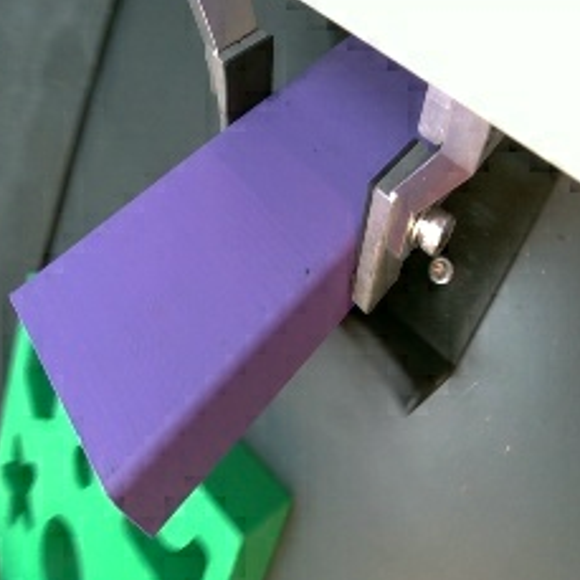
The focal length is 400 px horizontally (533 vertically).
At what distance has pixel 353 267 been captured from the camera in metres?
0.137

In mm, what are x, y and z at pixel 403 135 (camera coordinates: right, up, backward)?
(43, 44, -153)

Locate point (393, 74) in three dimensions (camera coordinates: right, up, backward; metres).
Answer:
(0.044, 0.069, -0.171)

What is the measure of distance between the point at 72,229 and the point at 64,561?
0.682 feet

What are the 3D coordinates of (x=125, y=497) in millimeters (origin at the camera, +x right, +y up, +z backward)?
(-41, -39, -96)

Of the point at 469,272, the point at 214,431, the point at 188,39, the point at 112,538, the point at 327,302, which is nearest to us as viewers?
the point at 214,431

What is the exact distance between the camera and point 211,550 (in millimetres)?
197

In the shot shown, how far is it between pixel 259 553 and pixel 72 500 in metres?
0.139

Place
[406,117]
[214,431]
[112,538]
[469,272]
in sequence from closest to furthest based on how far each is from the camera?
[214,431] → [406,117] → [469,272] → [112,538]

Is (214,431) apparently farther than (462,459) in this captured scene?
No

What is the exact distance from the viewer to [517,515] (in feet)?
0.568

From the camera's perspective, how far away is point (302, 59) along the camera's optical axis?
0.234m

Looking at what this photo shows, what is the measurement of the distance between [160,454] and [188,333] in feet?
0.086

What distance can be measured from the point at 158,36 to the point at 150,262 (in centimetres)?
23.1

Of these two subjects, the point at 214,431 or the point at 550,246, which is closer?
the point at 214,431

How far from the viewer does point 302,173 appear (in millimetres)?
143

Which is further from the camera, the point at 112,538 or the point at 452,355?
the point at 112,538

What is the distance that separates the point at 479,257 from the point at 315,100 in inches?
3.49

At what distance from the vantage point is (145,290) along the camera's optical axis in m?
0.119

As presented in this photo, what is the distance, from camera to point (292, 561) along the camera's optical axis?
230 mm

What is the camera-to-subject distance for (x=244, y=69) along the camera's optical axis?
0.494ft

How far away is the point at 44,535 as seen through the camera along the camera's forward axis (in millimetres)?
281

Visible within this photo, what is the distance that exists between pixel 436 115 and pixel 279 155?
0.058 metres
